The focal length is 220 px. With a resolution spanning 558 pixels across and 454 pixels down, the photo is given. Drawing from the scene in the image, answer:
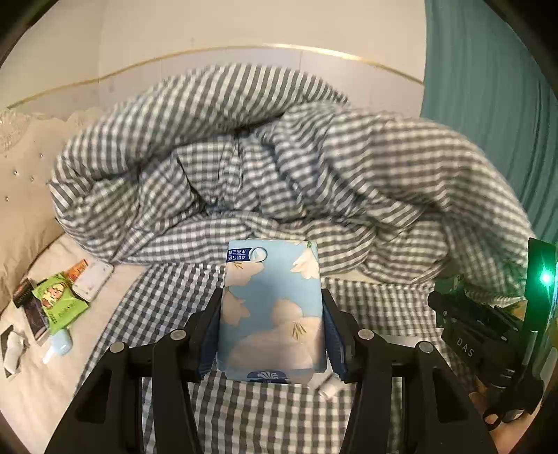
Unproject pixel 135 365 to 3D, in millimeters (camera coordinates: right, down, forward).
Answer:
(-50, 47, 58)

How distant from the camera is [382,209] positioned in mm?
324

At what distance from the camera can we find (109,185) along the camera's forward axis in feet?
0.926

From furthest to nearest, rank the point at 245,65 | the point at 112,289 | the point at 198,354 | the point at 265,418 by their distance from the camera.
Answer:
the point at 112,289
the point at 245,65
the point at 265,418
the point at 198,354

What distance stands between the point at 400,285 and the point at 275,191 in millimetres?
318

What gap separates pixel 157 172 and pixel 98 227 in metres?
0.147

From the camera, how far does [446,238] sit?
32.4 centimetres

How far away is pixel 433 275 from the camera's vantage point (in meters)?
0.369

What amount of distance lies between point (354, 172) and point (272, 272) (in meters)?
0.261

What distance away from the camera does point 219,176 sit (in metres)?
0.379

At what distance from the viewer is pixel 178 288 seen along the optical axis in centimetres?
36.7

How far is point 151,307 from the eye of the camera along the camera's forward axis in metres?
0.327

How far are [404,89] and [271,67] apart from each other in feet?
3.317

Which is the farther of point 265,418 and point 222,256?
point 222,256

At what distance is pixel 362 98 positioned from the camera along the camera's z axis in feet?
2.950

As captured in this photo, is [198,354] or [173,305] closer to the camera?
[198,354]

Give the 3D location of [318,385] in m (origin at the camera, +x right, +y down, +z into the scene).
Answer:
(0.066, 0.204, 0.246)
